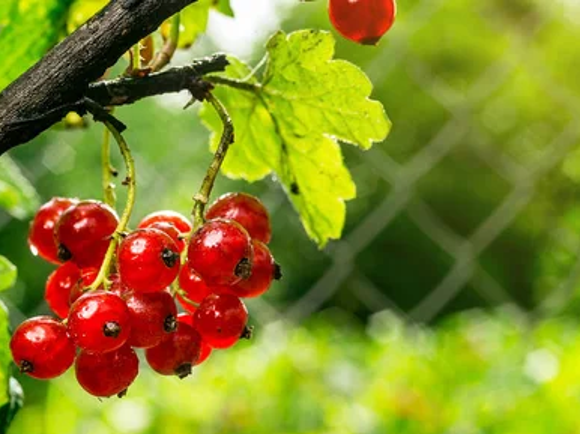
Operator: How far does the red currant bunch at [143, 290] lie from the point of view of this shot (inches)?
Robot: 8.9 in, roughly.
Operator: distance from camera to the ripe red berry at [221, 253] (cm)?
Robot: That's 22.0 cm.
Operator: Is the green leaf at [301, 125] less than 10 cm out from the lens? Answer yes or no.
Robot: no
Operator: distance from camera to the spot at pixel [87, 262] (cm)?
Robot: It's about 24.1 cm away.
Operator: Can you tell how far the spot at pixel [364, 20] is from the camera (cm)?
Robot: It's about 23.0 cm away.
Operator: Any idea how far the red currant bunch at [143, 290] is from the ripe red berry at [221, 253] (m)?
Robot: 0.014 m
